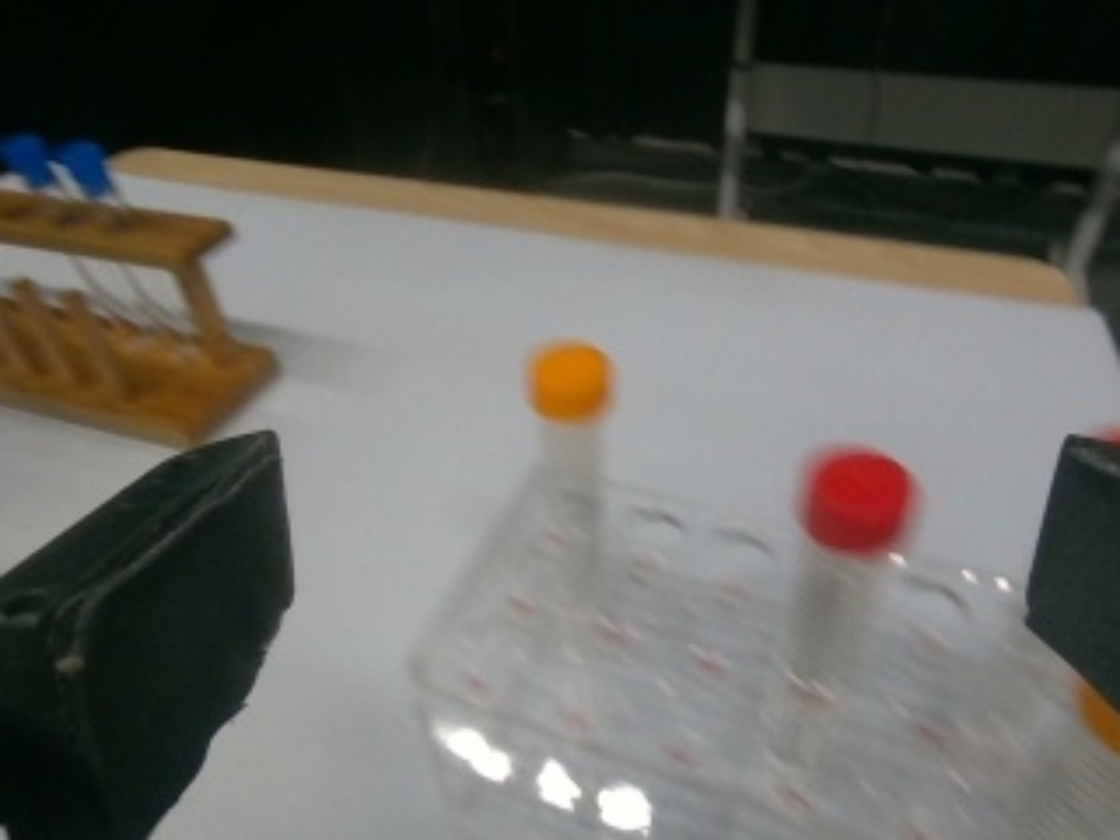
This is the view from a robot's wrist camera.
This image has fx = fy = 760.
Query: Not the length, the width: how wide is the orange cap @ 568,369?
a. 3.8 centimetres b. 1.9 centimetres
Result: b.
